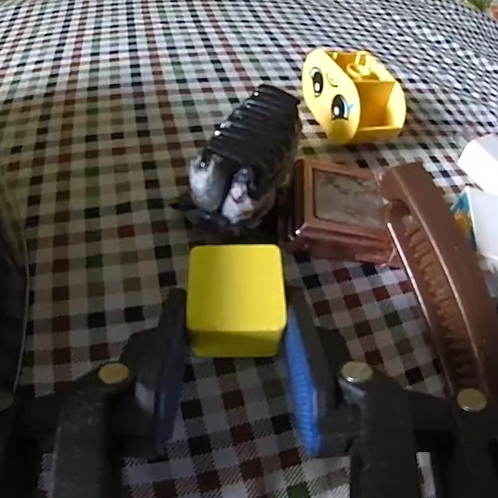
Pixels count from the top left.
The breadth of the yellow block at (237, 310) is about 2.8 centimeters.
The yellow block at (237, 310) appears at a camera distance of 10.6 centimeters.
